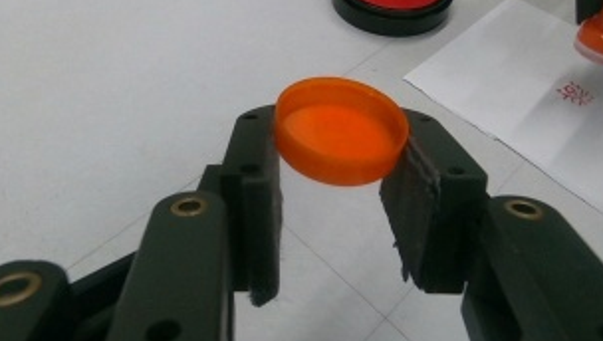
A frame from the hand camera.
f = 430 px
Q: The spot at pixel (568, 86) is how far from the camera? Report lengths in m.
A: The estimated depth of the spot at pixel (568, 86) from the camera is 0.216m.
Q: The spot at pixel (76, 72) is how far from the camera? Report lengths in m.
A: The estimated depth of the spot at pixel (76, 72) from the camera is 0.212m.
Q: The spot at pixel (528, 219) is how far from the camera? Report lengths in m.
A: The estimated depth of the spot at pixel (528, 219) from the camera is 0.066m.
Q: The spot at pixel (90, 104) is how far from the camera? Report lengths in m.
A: The estimated depth of the spot at pixel (90, 104) from the camera is 0.199m.
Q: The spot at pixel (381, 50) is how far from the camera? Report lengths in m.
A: The estimated depth of the spot at pixel (381, 50) from the camera is 0.229m.
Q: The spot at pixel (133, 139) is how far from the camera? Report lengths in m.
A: The estimated depth of the spot at pixel (133, 139) from the camera is 0.188m.
